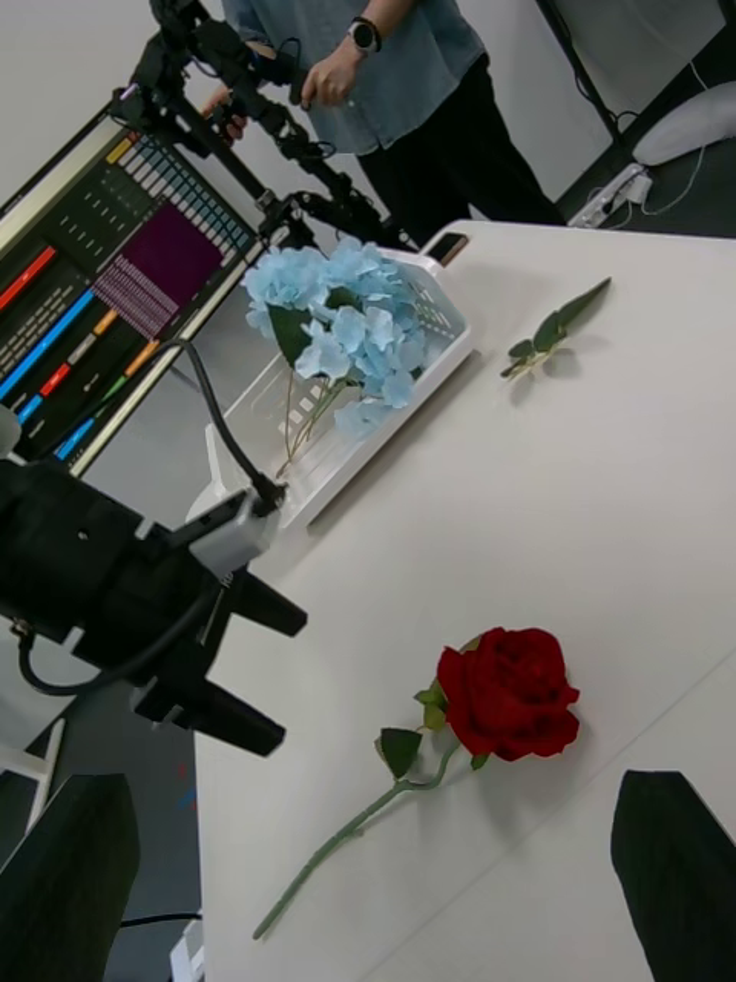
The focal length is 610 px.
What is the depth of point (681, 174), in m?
1.96
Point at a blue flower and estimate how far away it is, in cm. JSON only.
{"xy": [328, 356], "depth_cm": 65.2}
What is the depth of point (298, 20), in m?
1.20
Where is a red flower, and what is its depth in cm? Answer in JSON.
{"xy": [509, 694], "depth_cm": 33.9}
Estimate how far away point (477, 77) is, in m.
1.27
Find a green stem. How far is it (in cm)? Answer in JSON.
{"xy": [397, 789], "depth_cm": 42.6}
